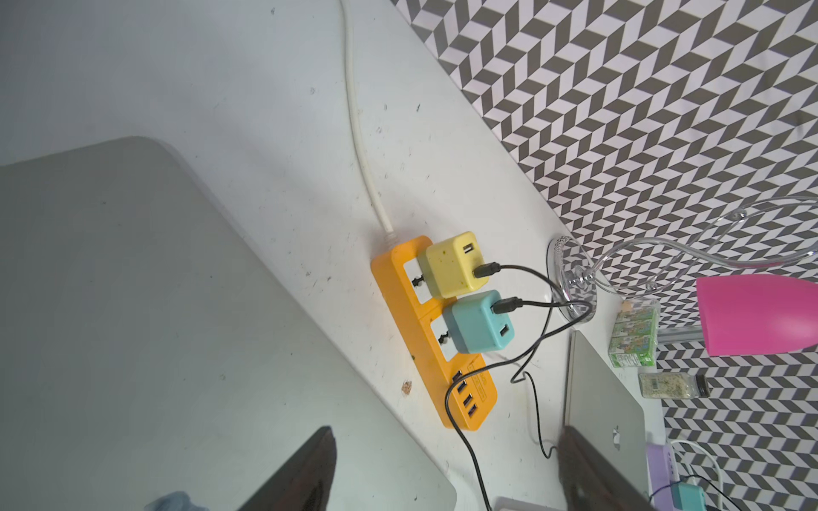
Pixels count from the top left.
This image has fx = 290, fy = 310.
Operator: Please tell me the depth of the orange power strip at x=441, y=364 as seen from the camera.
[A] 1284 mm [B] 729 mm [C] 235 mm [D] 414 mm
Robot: C
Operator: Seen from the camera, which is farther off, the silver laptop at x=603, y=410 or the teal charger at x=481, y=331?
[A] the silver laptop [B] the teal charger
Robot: A
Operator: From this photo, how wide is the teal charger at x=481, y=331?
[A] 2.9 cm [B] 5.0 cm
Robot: B
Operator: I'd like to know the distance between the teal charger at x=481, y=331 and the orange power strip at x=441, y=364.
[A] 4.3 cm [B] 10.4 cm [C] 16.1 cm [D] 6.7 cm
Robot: A
